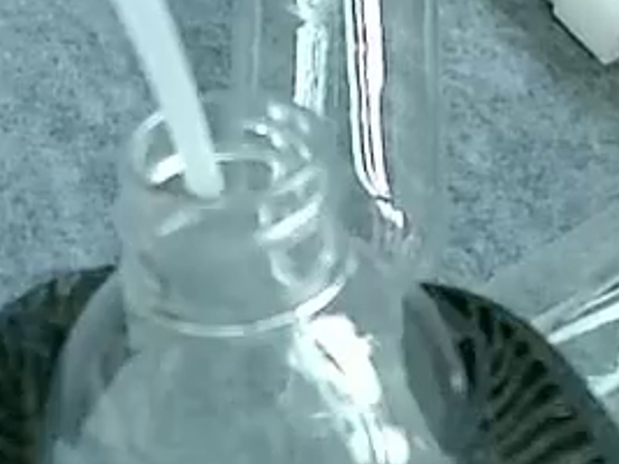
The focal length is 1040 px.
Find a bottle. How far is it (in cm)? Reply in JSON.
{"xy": [258, 409], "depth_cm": 10.3}
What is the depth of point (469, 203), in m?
0.219
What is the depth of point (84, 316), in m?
0.109
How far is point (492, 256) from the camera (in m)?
0.214
